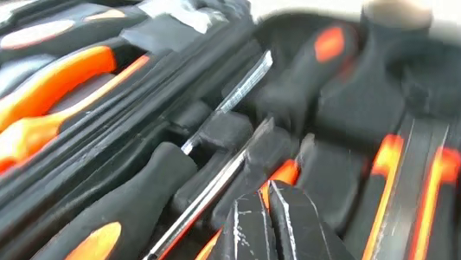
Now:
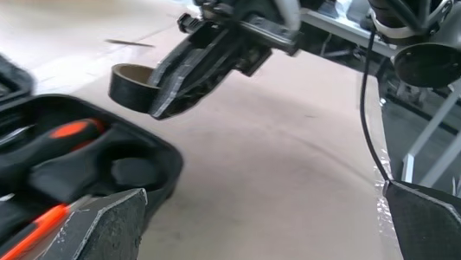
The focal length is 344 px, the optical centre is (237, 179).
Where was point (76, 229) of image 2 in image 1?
on the gripper
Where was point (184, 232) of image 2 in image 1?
out of view
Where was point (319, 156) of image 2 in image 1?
out of view
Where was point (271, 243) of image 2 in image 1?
out of view
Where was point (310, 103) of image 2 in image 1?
out of view
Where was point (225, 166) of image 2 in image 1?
out of view
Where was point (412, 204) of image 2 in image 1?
on the gripper
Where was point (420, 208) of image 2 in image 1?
on the gripper
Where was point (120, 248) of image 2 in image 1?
on the gripper
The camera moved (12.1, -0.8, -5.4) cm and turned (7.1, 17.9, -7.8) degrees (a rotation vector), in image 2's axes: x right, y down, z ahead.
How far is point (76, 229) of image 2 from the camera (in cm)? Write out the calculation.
Same point in image 1: it moves with the camera, so can't triangulate
Depth: about 6.8 cm
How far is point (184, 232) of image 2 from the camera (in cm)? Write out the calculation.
Same point in image 1: out of view, so can't triangulate
Depth: about 23.9 cm
